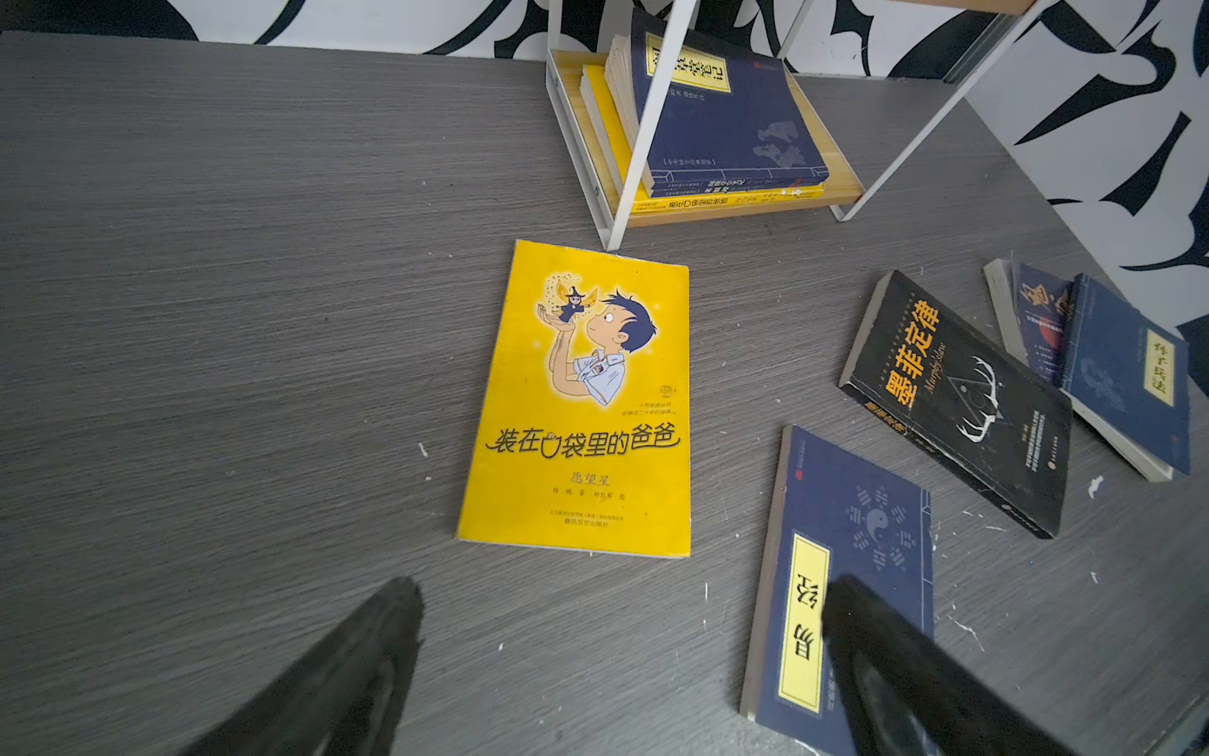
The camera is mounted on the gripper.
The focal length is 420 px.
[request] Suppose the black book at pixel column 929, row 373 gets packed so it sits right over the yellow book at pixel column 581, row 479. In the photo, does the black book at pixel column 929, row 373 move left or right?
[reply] Left.
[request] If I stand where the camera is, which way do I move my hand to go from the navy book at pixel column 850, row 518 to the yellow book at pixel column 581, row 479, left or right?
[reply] Left.
